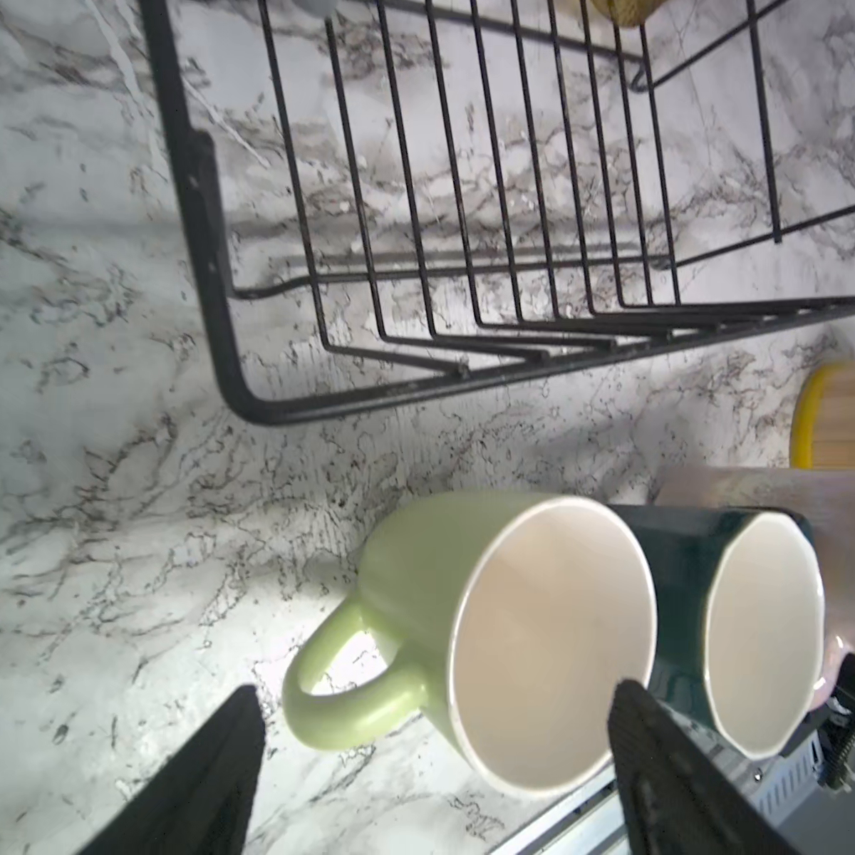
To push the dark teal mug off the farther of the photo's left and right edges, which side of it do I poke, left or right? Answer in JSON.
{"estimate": "right"}

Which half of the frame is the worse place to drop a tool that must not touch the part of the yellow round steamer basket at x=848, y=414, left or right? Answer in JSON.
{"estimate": "right"}

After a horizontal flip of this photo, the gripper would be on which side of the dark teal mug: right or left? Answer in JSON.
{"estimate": "right"}

